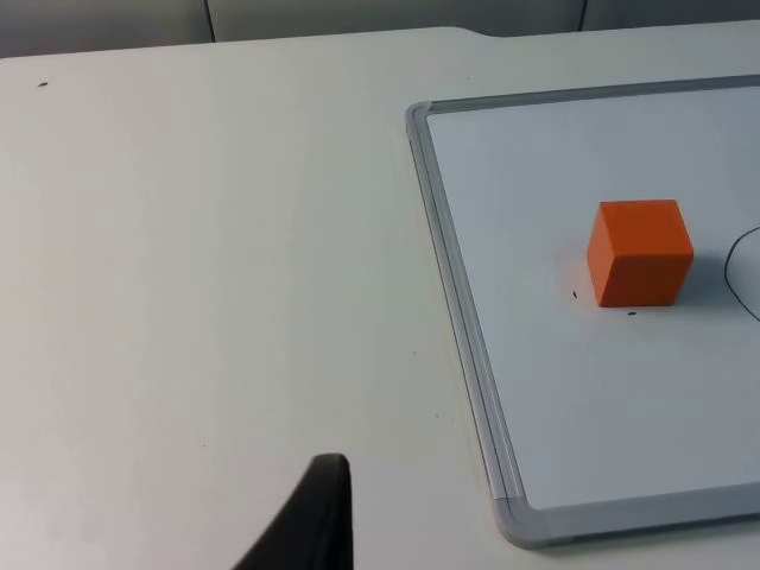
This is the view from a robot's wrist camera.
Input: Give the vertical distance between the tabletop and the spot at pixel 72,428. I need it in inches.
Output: 0.0
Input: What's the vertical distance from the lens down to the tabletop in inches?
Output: 14.8
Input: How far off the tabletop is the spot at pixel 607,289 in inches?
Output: 1.1
